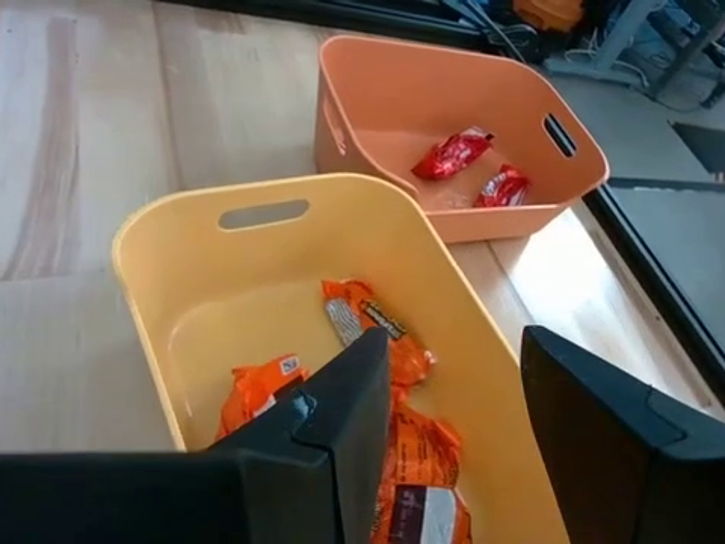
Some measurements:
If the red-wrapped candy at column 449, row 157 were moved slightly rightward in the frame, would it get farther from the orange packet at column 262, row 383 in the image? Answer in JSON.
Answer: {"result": "yes"}
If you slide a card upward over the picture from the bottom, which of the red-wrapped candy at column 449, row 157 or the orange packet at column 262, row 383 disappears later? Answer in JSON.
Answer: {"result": "the red-wrapped candy"}
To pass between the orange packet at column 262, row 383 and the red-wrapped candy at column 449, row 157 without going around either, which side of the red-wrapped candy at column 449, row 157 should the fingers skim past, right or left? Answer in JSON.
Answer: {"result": "left"}
